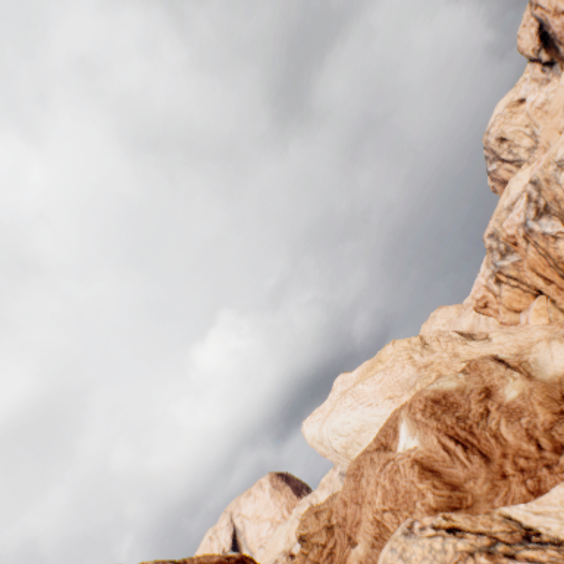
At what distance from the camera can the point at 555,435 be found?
21.7 m

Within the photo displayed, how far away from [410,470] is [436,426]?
8.38 ft

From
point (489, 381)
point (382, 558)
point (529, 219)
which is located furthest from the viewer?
point (529, 219)

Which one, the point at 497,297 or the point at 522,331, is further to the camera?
the point at 497,297

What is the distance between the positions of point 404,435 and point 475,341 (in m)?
14.7

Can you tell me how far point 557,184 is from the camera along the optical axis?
1569 inches

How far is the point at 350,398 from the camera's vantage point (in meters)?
37.3

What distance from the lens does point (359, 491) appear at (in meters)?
24.4

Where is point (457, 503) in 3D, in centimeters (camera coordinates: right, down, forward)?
(797, 986, 2071)

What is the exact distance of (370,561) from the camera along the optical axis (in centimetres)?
2168

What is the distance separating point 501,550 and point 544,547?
1624 millimetres

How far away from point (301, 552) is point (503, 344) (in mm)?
19361

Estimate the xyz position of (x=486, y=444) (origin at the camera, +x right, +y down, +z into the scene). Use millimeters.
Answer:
(9902, 7724, 21882)

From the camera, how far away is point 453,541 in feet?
59.6

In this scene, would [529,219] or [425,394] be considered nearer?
[425,394]

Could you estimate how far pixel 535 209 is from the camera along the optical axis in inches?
1754

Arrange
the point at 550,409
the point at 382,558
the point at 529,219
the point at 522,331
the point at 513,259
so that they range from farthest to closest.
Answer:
1. the point at 513,259
2. the point at 529,219
3. the point at 522,331
4. the point at 550,409
5. the point at 382,558

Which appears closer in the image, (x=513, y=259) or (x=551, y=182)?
(x=551, y=182)

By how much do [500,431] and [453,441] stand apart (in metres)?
2.46

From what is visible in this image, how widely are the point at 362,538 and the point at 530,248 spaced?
122 feet

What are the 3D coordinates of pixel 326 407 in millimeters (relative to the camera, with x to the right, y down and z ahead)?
(4310, 11255, 42723)

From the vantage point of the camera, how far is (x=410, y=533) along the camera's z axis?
769 inches

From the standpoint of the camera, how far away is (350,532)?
23.6 m
